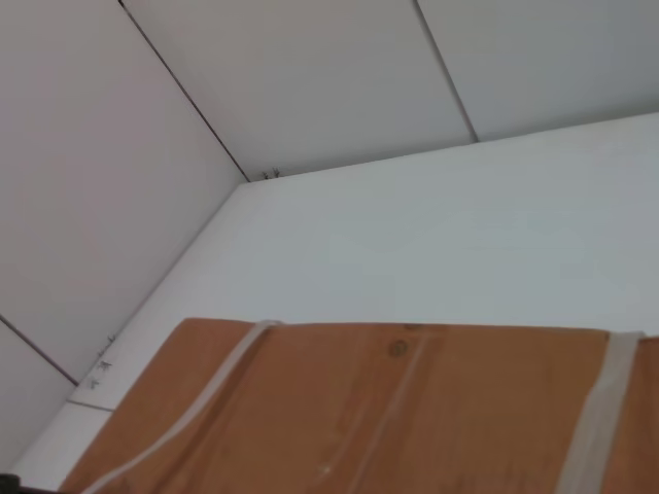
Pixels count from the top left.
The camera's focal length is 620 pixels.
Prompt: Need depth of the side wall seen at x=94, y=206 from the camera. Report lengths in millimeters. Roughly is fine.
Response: Looks like 748 millimeters.

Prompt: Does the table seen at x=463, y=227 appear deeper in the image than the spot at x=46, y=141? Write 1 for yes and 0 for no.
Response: 0

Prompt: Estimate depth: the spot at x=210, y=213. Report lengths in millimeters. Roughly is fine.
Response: About 883 millimeters.

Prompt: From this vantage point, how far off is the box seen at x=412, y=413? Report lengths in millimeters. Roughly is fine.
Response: It's about 417 millimeters away.

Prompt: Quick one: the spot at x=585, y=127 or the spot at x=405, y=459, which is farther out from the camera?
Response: The spot at x=585, y=127 lies farther out.

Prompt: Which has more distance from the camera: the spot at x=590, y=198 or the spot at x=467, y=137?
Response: That would be the spot at x=467, y=137.

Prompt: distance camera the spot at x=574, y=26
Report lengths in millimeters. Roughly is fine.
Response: Somewhere near 539 millimeters.

